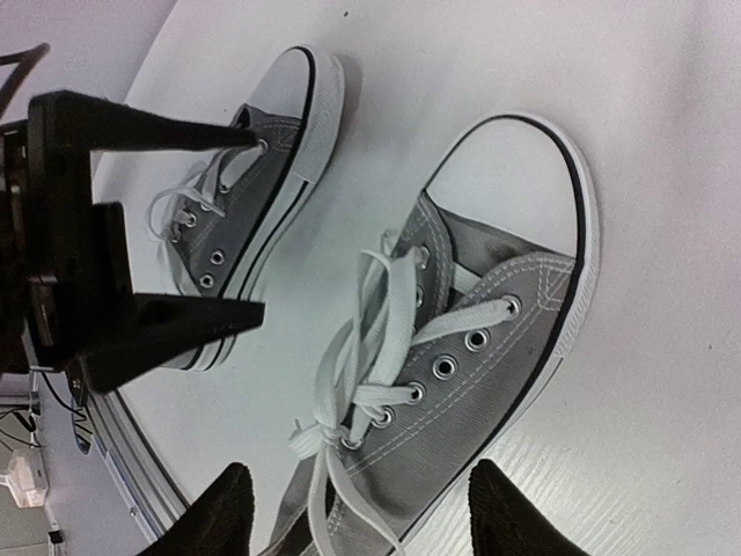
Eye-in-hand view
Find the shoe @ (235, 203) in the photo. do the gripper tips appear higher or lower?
lower
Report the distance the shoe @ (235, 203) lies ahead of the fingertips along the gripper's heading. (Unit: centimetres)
approx. 16.9 centimetres
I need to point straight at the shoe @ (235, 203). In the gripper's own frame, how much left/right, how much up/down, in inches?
3.1 inches left, 1.0 inches up
